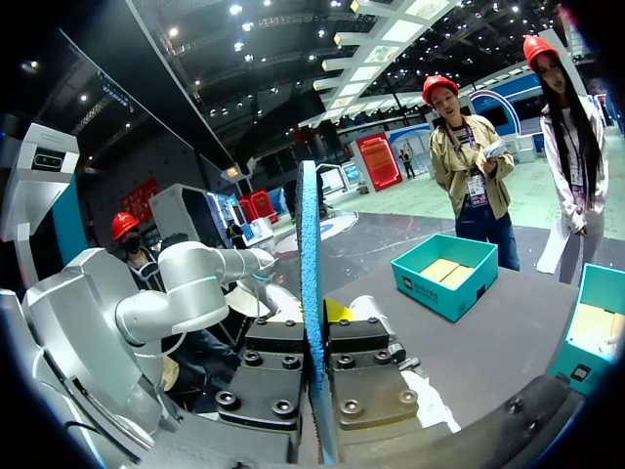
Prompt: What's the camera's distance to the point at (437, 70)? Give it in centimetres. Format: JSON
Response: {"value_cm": 595}

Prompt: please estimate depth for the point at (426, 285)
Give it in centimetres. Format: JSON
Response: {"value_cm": 63}

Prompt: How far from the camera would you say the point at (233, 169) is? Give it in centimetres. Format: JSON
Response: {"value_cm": 794}

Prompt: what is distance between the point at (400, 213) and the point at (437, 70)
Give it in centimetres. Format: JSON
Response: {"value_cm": 732}

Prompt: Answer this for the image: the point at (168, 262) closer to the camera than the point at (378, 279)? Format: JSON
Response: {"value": true}

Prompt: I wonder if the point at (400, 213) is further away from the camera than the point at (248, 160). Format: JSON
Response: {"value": false}

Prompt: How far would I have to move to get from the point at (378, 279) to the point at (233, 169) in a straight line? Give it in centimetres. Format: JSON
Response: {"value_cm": 831}

